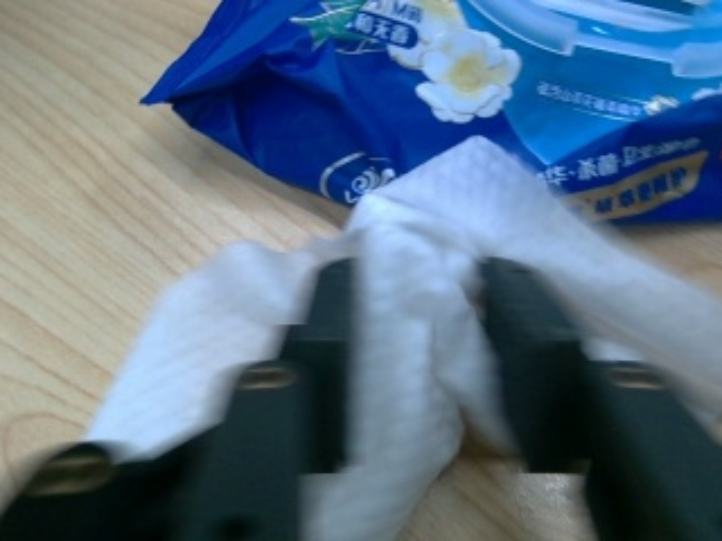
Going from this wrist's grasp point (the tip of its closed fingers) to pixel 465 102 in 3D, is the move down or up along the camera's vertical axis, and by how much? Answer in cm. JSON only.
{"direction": "up", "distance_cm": 4.7}

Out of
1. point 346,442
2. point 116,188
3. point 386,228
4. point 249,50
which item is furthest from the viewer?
point 116,188

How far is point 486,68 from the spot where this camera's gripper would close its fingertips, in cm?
5.8

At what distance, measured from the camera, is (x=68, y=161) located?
0.477 ft

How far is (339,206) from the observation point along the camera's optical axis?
13.3 centimetres

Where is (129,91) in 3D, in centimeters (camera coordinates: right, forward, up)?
(-7.4, 16.0, 5.8)

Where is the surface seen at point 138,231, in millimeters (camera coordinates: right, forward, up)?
(-59, 132, 10)

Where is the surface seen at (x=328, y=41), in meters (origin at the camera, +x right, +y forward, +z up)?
(-0.007, 0.115, 0.054)

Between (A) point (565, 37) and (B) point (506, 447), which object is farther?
(A) point (565, 37)

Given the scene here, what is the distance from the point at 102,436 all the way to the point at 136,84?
0.119 metres

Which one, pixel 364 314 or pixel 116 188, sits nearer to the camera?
pixel 364 314

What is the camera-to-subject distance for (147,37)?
0.174 m

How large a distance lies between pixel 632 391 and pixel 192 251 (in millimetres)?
104

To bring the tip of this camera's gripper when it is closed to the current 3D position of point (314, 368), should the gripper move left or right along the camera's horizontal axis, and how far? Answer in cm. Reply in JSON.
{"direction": "left", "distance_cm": 2.0}

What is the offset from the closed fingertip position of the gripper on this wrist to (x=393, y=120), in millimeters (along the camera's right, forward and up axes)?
(-5, 5, 42)

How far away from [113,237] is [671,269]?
14.3 centimetres

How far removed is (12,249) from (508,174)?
0.126 meters

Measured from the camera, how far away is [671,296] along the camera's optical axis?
91 millimetres

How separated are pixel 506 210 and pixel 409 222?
0.065 feet

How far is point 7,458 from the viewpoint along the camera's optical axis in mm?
104

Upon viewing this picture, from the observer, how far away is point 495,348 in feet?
0.274

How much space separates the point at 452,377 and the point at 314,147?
0.219 ft

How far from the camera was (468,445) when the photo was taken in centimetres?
8.9

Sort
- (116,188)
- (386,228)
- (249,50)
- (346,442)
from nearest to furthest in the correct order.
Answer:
(346,442) < (386,228) < (249,50) < (116,188)

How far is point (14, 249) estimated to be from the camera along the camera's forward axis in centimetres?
13.1

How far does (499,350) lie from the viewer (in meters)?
0.080

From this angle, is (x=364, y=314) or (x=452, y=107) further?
(x=452, y=107)
